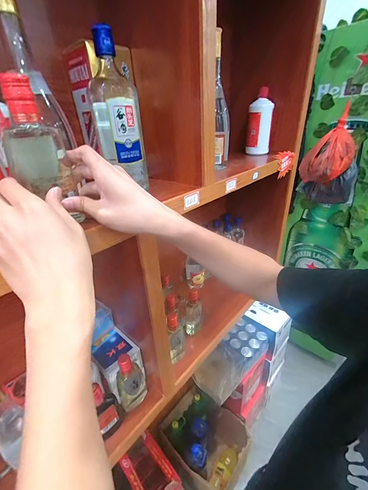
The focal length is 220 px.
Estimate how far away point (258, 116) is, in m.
0.685
